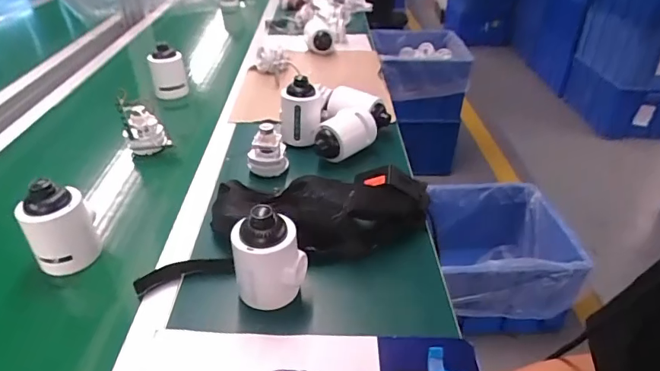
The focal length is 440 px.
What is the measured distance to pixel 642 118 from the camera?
1.814 metres

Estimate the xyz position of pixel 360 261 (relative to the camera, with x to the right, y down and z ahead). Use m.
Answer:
(0.043, 0.106, 0.621)

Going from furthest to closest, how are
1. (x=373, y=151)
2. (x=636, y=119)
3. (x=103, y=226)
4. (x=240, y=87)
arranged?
(x=636, y=119), (x=240, y=87), (x=373, y=151), (x=103, y=226)

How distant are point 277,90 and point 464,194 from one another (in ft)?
2.505

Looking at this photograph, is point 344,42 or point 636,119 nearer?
point 344,42

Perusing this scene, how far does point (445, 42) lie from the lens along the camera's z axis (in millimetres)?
1667

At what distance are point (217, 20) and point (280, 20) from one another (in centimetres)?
45.3

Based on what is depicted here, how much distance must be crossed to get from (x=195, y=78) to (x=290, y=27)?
3.311ft

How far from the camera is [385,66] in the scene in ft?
4.862

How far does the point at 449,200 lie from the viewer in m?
1.552

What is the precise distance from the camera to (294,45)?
1221mm

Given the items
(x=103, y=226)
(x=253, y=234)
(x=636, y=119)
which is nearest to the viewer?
(x=253, y=234)

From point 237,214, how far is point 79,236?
208 millimetres

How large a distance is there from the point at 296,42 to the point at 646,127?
1.553m

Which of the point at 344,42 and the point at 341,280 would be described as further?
the point at 344,42

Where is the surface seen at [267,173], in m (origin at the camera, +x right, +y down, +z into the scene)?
(-0.111, -0.021, 0.788)

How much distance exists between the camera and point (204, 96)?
2343 millimetres

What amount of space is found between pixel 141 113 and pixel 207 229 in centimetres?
28.5

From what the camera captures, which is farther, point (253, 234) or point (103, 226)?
point (103, 226)

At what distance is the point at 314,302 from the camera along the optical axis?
58.2cm

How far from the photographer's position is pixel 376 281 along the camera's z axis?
61.3 cm

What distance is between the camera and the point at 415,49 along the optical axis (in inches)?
65.65

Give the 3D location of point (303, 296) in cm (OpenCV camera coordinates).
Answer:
(-3.4, 14.6, 58.2)
